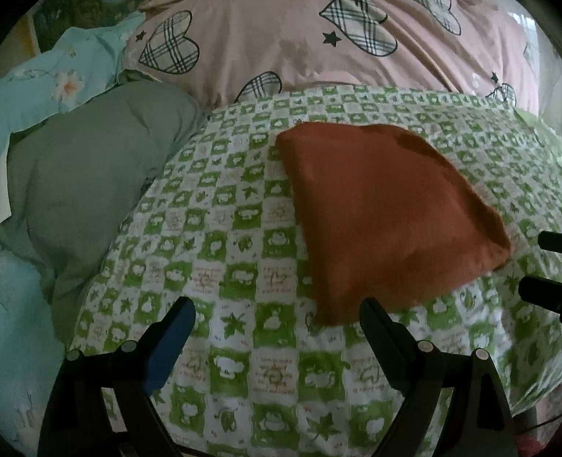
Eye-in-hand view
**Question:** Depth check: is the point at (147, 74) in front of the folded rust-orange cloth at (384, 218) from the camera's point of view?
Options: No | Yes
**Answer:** No

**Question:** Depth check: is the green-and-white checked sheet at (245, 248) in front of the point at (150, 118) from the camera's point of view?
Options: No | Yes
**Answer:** Yes

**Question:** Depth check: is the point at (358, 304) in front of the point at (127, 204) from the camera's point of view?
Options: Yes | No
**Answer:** Yes

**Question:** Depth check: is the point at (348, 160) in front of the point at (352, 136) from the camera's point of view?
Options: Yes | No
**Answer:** Yes

